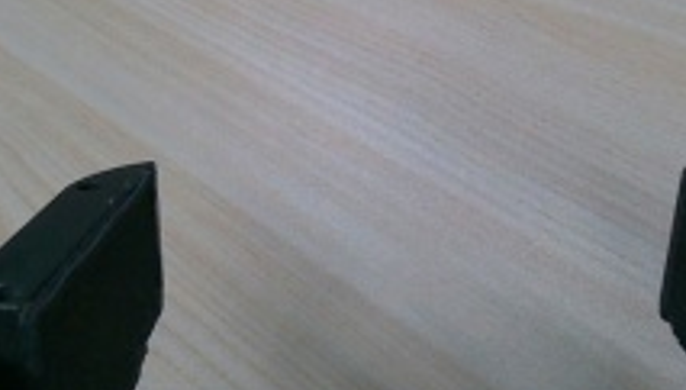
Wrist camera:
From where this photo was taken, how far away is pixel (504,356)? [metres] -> 0.126 m
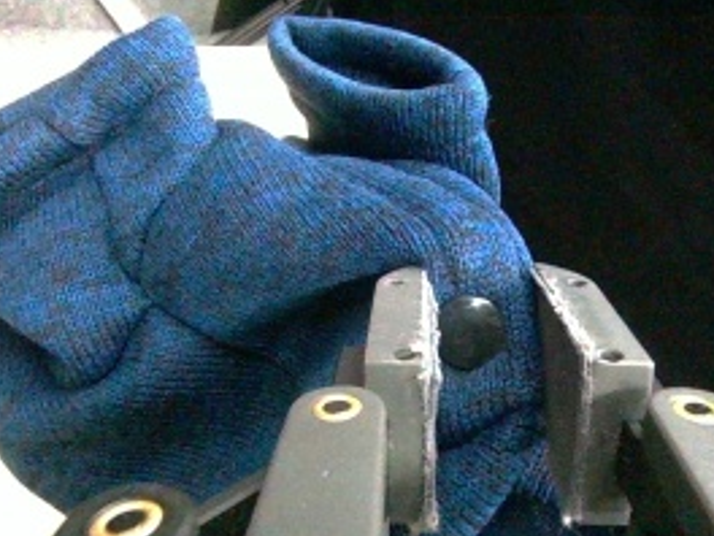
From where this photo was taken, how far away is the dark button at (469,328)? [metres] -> 0.105 m
